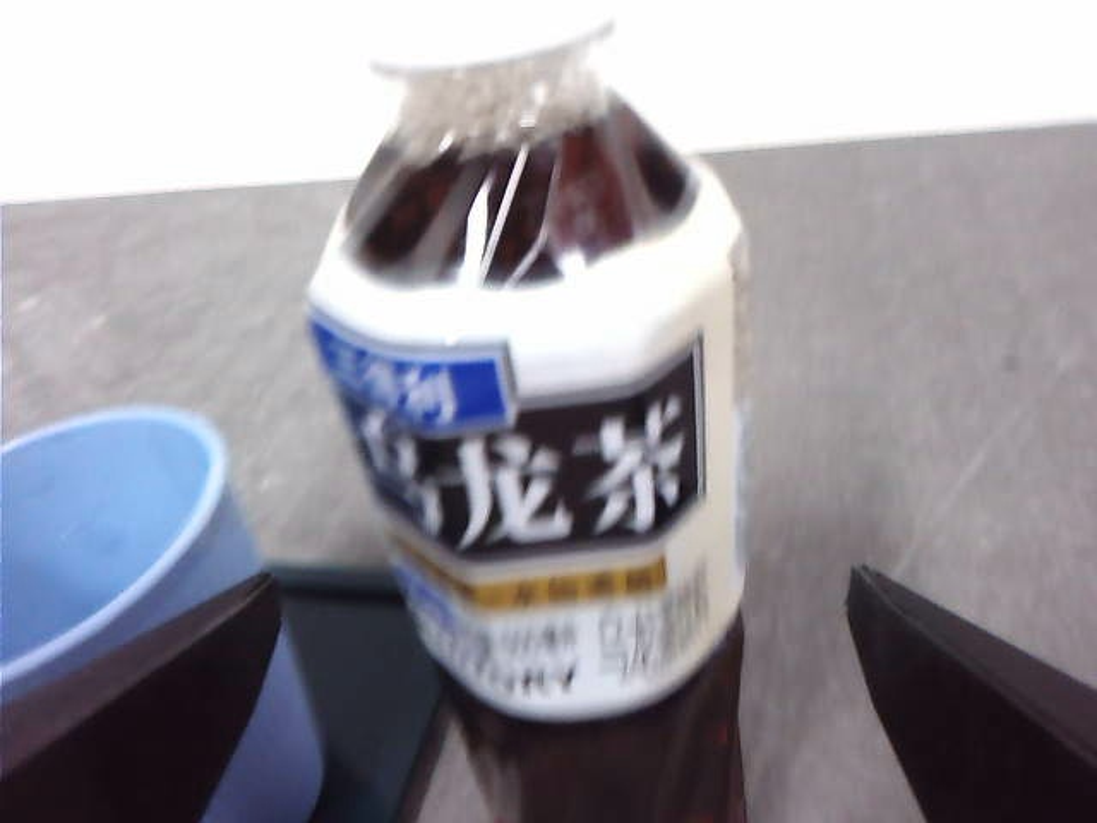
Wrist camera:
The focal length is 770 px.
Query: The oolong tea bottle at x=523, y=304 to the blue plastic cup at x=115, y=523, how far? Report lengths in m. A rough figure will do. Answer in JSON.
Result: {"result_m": 0.16}
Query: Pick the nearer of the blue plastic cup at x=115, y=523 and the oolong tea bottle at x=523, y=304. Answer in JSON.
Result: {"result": "oolong tea bottle"}
